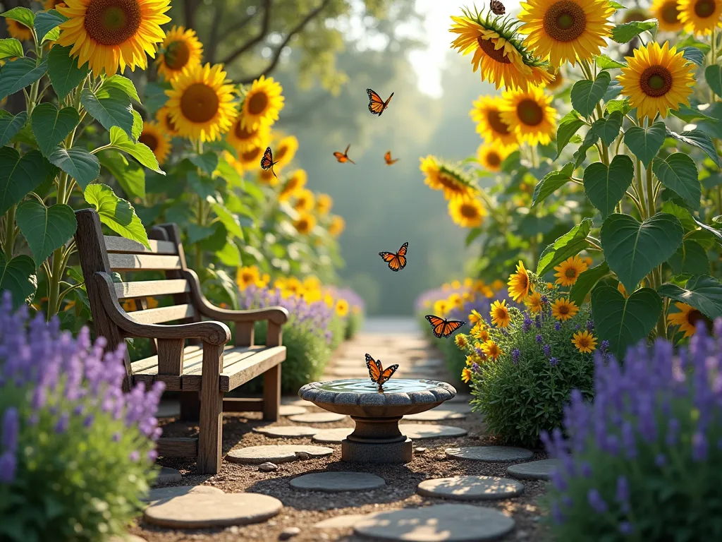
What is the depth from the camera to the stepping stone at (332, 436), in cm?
439.8
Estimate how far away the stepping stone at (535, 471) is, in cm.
339.3
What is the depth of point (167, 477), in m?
3.396
